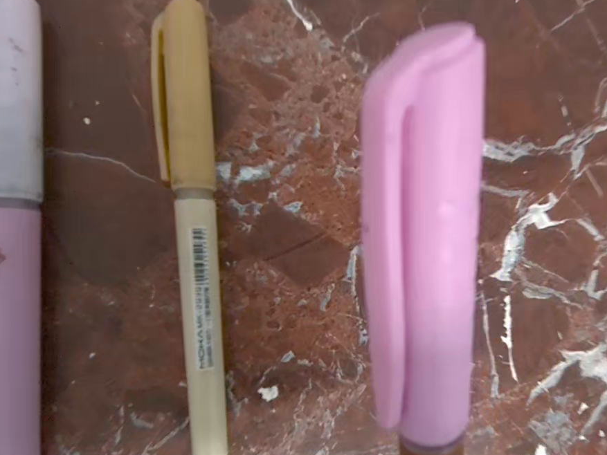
In camera coordinates, the surface at column 62, row 25 has a depth of 182mm.
Relative to the camera, the gold pen at column 199, row 301 sits at a depth of 160mm.
The range from the camera to the pink pen at column 12, row 301 is 161mm.
The distance between the lens and the surface at column 276, row 8 is 184mm.
From where the picture was taken, the surface at column 206, row 364 is about 158mm away.
The estimated depth of the surface at column 221, row 260 from the camera is 172mm.
Judging by eye, the surface at column 598, row 229 is 175mm from the camera.
